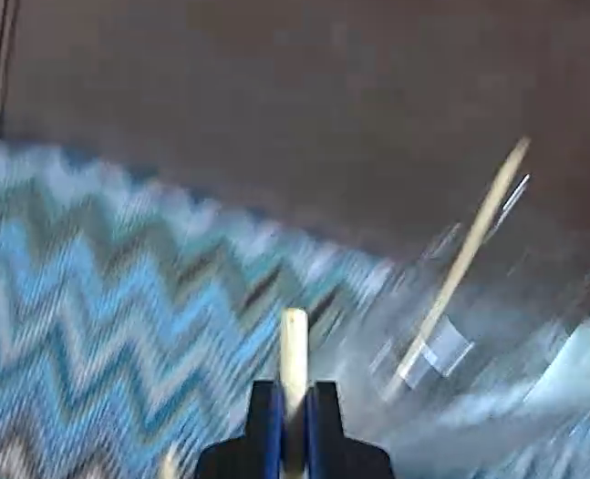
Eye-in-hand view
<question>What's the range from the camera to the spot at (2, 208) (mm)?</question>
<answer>About 317 millimetres</answer>
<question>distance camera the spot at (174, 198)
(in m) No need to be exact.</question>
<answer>About 0.39 metres</answer>
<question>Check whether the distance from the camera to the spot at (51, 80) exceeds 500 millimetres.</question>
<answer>No</answer>
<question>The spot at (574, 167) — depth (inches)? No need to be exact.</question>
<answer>About 14 inches</answer>
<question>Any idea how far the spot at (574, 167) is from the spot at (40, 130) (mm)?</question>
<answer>About 384 millimetres</answer>
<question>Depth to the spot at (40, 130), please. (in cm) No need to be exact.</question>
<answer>About 37 centimetres</answer>
